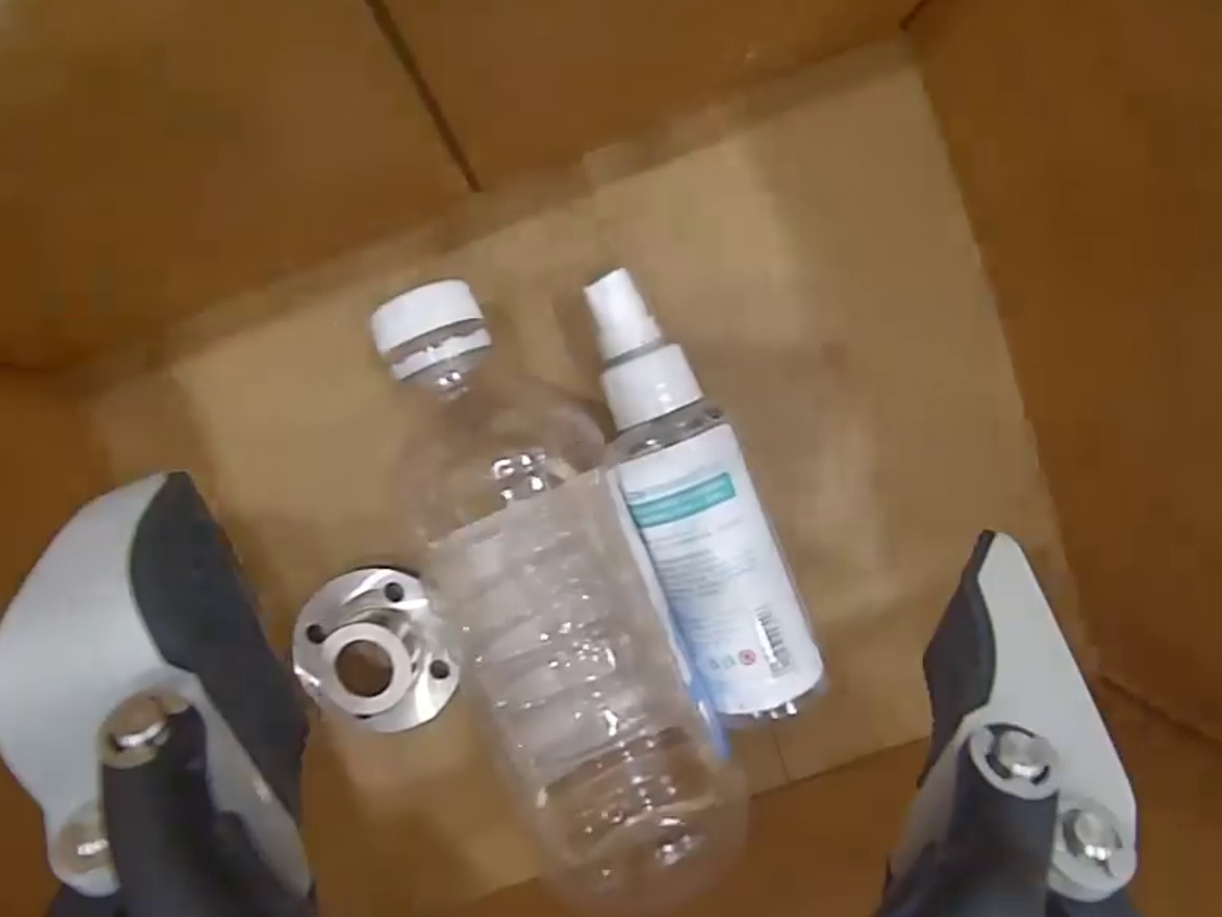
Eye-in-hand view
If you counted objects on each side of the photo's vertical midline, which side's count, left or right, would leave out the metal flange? Right.
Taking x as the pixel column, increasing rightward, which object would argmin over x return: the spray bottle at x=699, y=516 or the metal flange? The metal flange.
